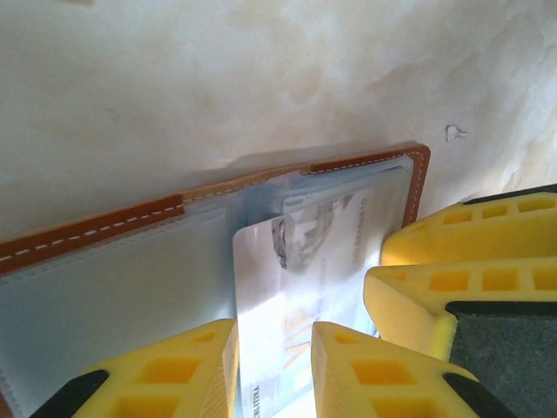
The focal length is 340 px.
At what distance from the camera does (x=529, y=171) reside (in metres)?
0.198

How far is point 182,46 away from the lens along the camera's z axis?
7.7 cm

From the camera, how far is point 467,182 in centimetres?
16.7

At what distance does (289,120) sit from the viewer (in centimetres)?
10.0

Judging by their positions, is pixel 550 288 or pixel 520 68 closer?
pixel 550 288

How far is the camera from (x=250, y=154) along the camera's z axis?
0.320 feet

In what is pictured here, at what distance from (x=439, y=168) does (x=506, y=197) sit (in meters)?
0.031

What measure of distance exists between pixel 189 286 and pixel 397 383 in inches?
2.23

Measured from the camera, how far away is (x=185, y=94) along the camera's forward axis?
0.082 m

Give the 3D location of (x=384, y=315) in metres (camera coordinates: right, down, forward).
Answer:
(0.035, 0.033, 0.107)

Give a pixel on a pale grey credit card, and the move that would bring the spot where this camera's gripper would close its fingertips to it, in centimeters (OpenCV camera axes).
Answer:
(287, 279), offset (0.4, -1.4, 1.1)

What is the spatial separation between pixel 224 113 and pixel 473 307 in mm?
77

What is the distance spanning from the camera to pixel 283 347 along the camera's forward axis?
0.384ft

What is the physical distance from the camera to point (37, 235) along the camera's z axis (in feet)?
0.246

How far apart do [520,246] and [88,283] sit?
12.9 cm

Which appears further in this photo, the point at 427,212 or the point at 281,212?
the point at 427,212

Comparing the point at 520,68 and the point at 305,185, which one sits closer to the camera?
the point at 305,185

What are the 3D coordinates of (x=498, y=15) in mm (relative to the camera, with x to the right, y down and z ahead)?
(86, -75, 129)
